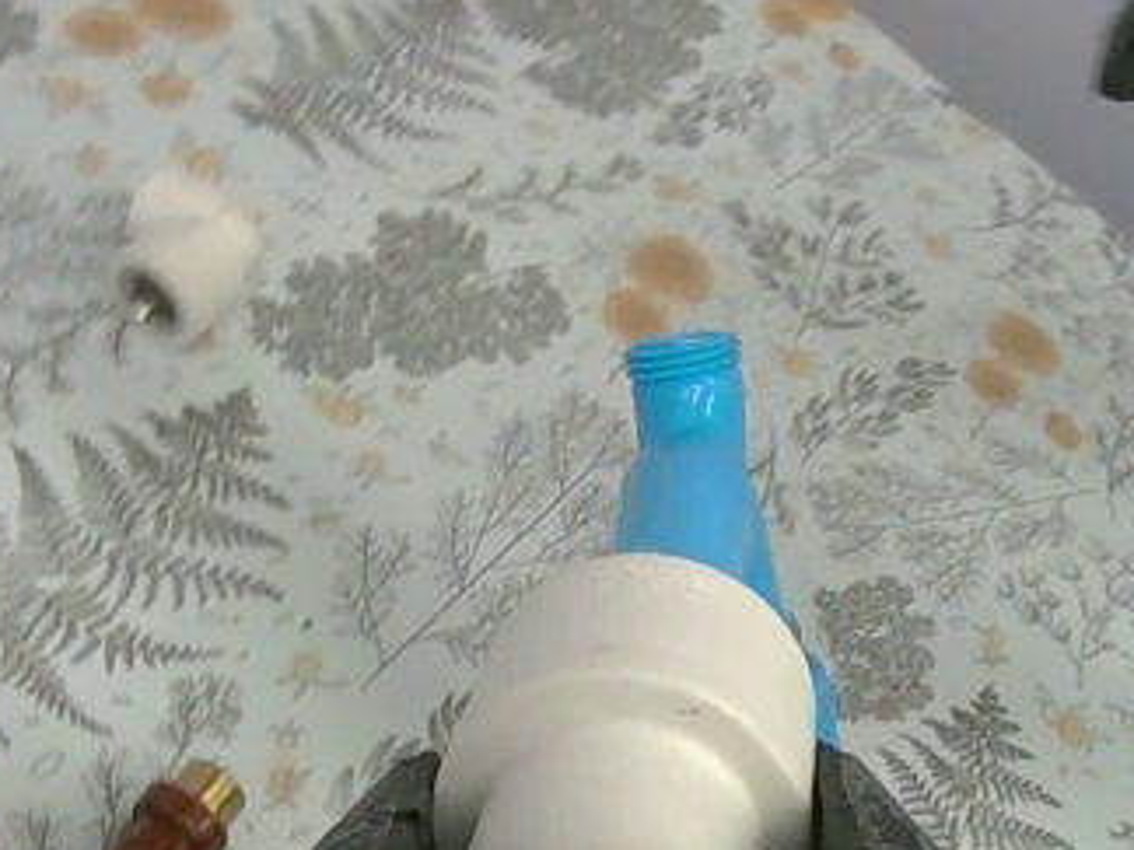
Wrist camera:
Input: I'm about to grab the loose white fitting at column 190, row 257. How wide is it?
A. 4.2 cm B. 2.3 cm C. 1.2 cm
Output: A.
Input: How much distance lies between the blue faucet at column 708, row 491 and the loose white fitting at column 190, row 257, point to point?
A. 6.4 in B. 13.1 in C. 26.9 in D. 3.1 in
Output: B.
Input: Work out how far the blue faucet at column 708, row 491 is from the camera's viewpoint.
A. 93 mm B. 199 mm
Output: B.
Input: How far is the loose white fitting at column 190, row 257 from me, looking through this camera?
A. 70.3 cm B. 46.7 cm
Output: B.
